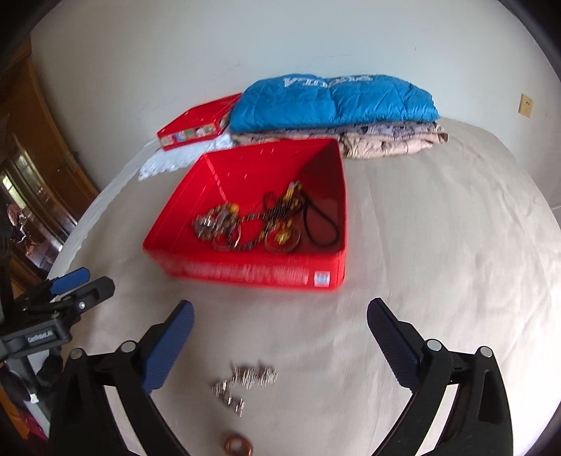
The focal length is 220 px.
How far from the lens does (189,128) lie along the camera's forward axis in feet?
1.658

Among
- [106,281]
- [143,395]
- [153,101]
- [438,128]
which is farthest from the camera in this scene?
[153,101]

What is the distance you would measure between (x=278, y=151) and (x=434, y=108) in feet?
1.132

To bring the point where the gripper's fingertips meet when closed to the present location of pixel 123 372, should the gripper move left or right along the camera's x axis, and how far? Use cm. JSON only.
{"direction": "left", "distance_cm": 5.4}

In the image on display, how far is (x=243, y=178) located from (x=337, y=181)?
18.5 centimetres

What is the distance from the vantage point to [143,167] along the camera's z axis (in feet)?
1.716

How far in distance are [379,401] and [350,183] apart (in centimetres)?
31.2

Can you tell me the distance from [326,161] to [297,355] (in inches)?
11.75

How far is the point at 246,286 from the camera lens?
0.255 m

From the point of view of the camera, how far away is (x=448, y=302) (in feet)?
0.606

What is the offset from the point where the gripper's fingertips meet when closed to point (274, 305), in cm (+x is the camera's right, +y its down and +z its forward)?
(-0.7, 3.8, 10.5)

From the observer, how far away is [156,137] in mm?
812

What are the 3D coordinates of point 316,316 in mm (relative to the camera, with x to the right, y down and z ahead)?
(38, 82, 216)

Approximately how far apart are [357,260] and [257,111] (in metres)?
0.381

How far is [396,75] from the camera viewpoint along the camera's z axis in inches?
17.74

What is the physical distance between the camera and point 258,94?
0.437 metres

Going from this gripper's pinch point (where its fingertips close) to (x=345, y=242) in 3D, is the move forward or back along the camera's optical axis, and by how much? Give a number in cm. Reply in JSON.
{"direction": "forward", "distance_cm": 5.7}

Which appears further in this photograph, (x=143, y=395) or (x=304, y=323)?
(x=304, y=323)

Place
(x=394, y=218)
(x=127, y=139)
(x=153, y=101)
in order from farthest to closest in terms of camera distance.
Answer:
(x=127, y=139) > (x=153, y=101) > (x=394, y=218)

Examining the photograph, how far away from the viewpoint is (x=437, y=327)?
0.569 ft

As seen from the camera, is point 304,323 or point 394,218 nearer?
point 304,323

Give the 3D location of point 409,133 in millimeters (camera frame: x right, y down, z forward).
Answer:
(269, -222, 352)

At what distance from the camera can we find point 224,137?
1.565 feet

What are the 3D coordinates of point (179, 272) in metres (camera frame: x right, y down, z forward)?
(-0.136, 0.045, 0.265)

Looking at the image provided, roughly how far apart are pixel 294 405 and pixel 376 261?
0.185 metres

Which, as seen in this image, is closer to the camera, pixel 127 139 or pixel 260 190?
pixel 260 190

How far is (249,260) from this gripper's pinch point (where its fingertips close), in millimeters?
82
